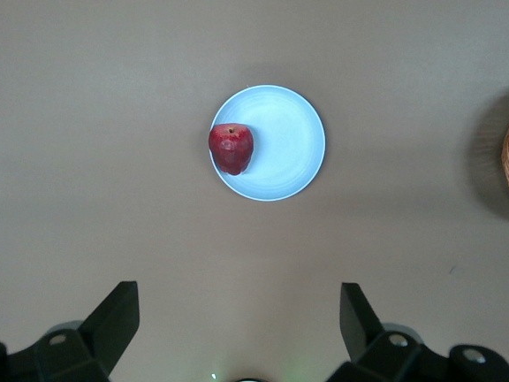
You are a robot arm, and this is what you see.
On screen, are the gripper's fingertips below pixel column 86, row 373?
No.

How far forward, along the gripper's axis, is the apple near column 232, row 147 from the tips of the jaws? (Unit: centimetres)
39.1 cm in the pointing direction.

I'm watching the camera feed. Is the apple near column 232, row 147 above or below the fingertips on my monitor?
In the shot, the apple near column 232, row 147 is above the fingertips.

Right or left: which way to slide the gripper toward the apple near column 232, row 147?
From what I can see, left.

